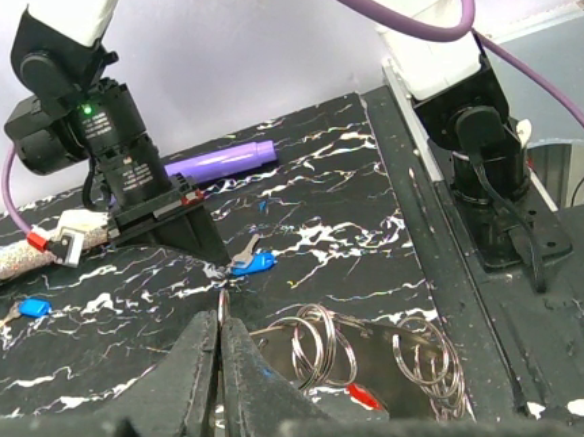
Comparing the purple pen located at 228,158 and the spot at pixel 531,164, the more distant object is the purple pen located at 228,158.
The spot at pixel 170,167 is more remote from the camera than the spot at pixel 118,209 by 0.20m.
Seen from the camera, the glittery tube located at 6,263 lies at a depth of 0.65m.
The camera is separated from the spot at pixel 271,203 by 0.62m.
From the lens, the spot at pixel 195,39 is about 0.69m away.
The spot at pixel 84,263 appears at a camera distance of 0.65m.
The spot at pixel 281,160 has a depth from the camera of 0.68m.
